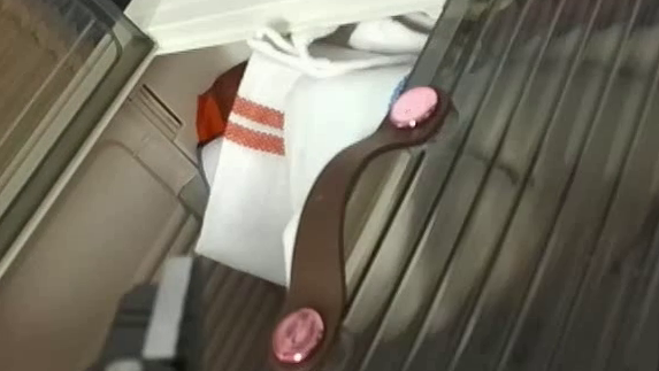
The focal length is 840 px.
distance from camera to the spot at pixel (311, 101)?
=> Approximately 13.5in.
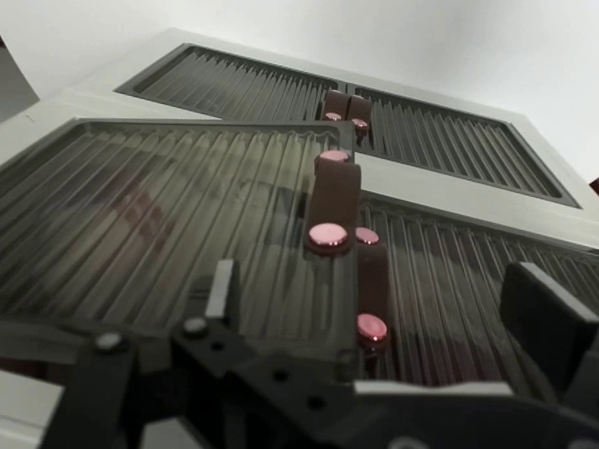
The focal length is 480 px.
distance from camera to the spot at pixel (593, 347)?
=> Approximately 4.3in.
